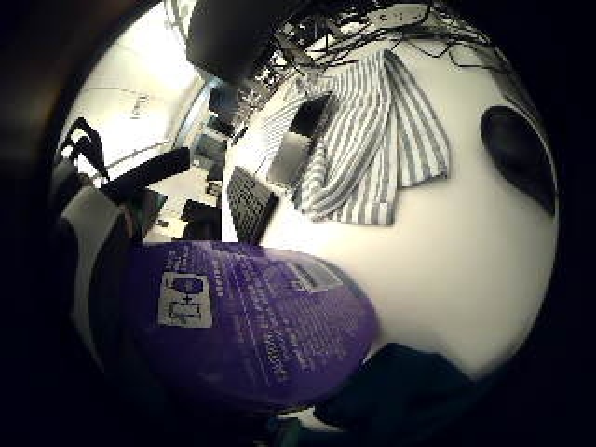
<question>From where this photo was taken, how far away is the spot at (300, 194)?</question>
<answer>Approx. 14.9 cm</answer>
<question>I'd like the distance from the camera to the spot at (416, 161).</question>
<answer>Approx. 8.2 cm</answer>
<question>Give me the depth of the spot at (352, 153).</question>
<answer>Approx. 11.0 cm</answer>
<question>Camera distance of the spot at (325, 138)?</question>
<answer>Approx. 14.6 cm</answer>
